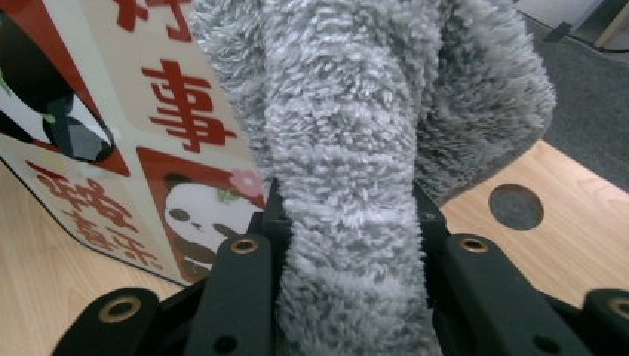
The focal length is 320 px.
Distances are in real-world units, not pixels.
Between point (433, 198) and point (401, 304), what's the distance? -> Approximately 1.9 in.
how far is it point (92, 192) to point (321, 140) -> Approximately 9.4 in.
Q: distance between point (68, 39) and point (600, 215)? -> Approximately 16.5 in.
Find the distance between point (600, 215) and the camera. -> Approximately 11.7 in.
20 in: is point (92, 192) farther than that from the camera? Yes or no? -> No.
